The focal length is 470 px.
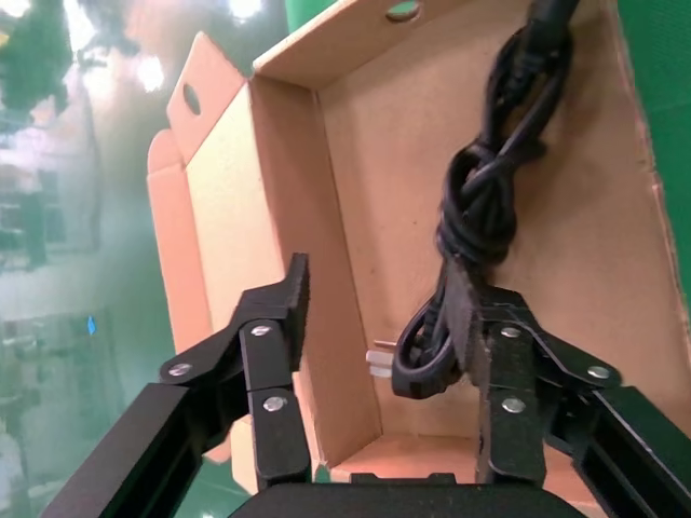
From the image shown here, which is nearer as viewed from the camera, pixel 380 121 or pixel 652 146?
pixel 652 146

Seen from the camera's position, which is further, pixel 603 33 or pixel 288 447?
pixel 603 33

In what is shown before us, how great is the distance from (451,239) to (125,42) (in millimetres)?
401

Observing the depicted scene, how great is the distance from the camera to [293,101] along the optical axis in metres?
0.291

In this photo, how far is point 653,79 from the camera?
19.0cm

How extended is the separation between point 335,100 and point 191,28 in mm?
174

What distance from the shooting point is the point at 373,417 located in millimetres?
289

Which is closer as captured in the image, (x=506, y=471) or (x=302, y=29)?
(x=506, y=471)

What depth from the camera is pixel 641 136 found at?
192 mm

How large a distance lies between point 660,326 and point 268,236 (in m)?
0.201

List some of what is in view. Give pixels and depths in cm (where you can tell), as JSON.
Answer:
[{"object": "box floor", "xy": [600, 260], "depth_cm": 20.6}, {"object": "power cord", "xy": [479, 212]}]

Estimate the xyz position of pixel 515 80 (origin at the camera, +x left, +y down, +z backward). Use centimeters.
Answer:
(-7.5, -7.9, -20.6)

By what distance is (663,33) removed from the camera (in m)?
0.187

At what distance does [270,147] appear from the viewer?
27.8 centimetres

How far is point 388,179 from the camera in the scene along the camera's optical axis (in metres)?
0.274

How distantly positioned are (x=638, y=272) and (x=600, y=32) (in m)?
0.104

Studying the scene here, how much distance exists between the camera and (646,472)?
87mm

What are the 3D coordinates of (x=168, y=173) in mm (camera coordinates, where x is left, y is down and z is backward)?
(152, -74, -407)
